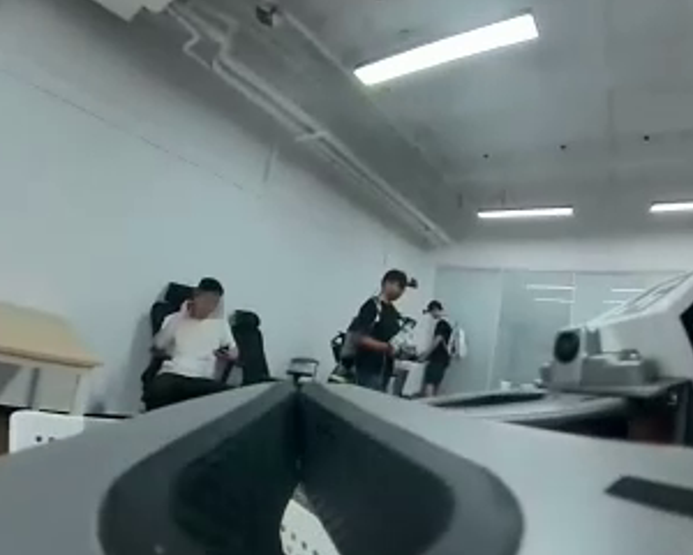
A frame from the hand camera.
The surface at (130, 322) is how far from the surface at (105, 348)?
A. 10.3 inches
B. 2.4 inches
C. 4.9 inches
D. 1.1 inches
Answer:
A
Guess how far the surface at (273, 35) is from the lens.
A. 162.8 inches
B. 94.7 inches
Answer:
B
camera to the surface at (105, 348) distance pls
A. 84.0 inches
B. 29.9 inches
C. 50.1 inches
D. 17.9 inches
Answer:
A
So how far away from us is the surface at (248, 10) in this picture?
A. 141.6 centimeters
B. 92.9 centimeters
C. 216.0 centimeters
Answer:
C
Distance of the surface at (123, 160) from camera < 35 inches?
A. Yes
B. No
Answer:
B
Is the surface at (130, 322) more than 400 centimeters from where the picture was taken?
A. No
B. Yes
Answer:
A
